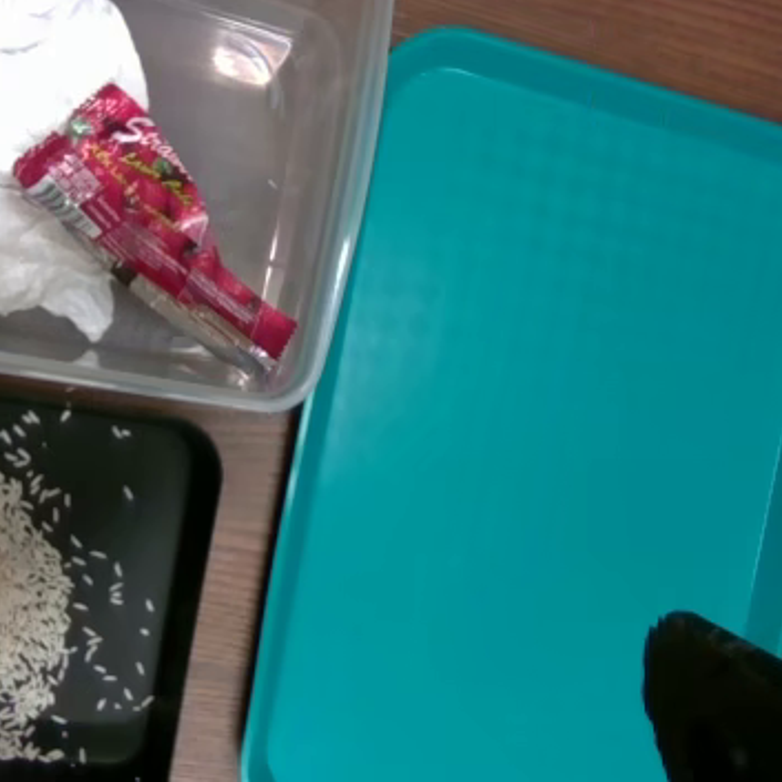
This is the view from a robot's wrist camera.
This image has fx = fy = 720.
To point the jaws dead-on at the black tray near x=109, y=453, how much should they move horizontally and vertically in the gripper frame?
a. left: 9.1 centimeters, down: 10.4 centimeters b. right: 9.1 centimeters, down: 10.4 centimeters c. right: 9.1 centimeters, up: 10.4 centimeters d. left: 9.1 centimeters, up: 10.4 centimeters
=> a. left: 9.1 centimeters, down: 10.4 centimeters
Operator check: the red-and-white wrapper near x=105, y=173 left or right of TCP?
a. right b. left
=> b. left
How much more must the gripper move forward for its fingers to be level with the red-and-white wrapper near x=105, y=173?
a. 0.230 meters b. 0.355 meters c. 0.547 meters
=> a. 0.230 meters
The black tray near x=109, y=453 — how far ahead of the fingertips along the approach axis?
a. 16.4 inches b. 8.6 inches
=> b. 8.6 inches
